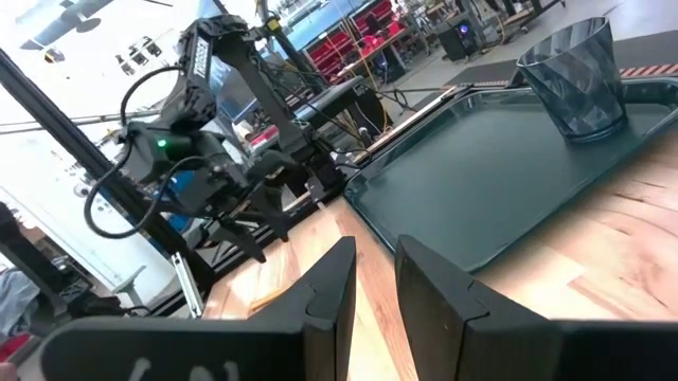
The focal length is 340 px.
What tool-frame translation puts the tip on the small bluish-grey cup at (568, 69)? right 23.0 cm, up 5.1 cm, forward 29.3 cm
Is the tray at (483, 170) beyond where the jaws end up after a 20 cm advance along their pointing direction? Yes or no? yes
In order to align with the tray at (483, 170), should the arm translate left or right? right
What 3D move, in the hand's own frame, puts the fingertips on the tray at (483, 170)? right 18.9 cm, down 8.8 cm, forward 37.4 cm
